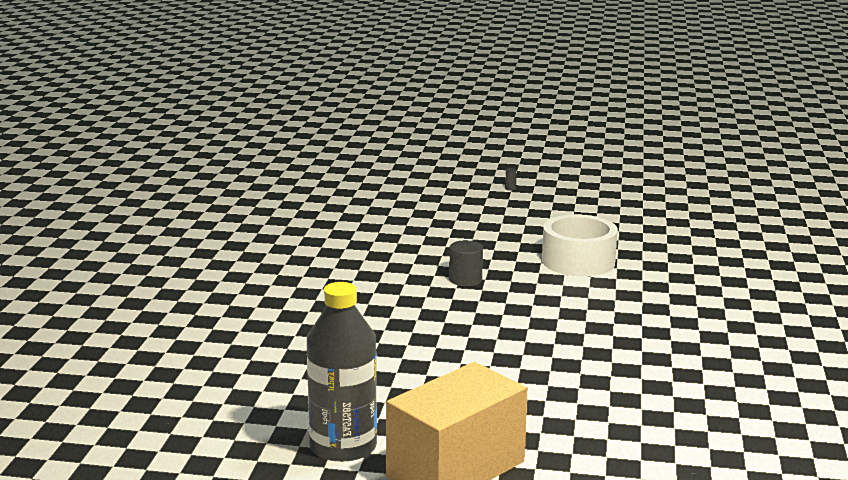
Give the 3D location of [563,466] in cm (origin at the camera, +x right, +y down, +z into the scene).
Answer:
(13.3, 21.5, 118.6)

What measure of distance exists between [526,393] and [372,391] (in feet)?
0.478

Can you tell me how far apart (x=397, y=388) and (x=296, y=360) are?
129mm

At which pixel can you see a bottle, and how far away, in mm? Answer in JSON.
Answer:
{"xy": [342, 379], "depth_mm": 1157}

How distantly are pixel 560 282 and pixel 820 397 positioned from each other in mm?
379

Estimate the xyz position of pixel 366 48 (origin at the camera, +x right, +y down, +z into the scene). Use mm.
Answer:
(-126, -418, 2722)

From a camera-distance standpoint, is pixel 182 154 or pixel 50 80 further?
pixel 50 80

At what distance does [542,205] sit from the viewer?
183.5 centimetres

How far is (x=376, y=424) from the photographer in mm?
1209

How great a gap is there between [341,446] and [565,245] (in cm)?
51.6

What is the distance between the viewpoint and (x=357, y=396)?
3.834 feet

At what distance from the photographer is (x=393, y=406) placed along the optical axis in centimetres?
113.0

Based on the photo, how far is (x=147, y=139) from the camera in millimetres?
2113

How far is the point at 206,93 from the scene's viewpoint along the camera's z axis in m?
2.380

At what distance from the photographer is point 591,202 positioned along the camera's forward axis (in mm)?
1848

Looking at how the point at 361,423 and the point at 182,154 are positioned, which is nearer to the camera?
the point at 361,423

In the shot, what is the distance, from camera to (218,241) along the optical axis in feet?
5.568
